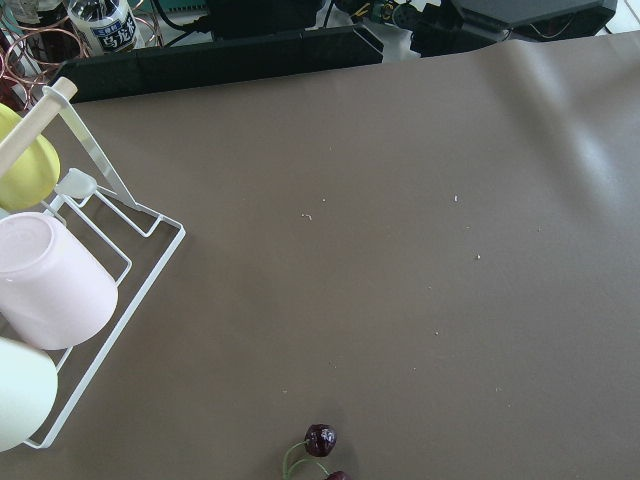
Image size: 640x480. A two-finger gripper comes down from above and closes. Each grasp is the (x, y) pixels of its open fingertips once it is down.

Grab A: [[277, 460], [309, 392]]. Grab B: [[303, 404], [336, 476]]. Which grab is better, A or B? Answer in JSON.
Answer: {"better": "B", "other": "misses"}

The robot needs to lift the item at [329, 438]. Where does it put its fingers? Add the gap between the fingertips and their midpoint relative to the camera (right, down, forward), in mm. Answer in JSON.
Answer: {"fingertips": [[319, 411], [321, 470]], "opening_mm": 47, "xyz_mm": [0, 171, 401]}

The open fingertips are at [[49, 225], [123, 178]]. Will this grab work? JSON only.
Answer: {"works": true}

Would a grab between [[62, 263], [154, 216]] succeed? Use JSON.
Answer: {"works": false, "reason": "misses"}

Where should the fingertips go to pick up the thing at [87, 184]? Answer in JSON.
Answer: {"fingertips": [[43, 226], [133, 182]]}

